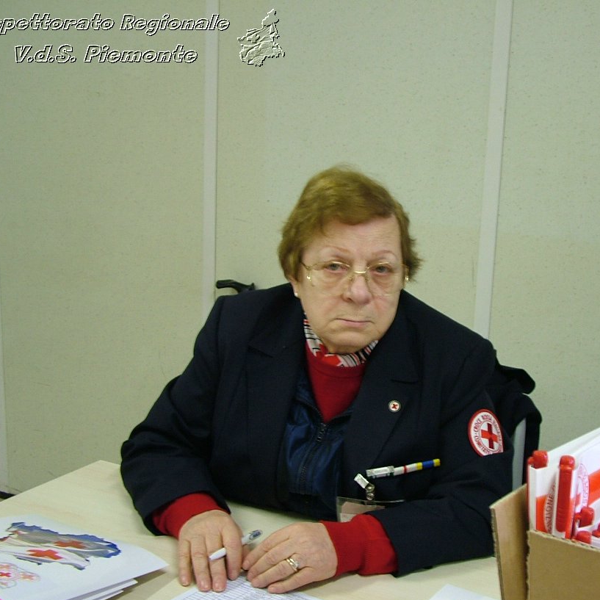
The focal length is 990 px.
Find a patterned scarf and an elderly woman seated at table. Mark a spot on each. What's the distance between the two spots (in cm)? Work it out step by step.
Patterned scarf: at (335, 356), depth ≈ 131.0 cm
Elderly woman seated at table: at (333, 413), depth ≈ 130.7 cm
Difference in the image plane ≈ 7.5 cm
Depth difference = 131.0 − 130.7 = 0.3 cm
Total distance = √(difference in the image plane² + depth difference²) = √(7.5² + 0.3²) = 7.5 cm
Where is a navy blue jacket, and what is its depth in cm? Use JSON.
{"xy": [398, 378], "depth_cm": 129.8}
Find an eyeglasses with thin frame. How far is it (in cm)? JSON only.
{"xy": [347, 275], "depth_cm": 126.0}
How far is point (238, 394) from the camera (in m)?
1.306
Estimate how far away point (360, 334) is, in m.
1.273
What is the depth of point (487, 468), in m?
1.270
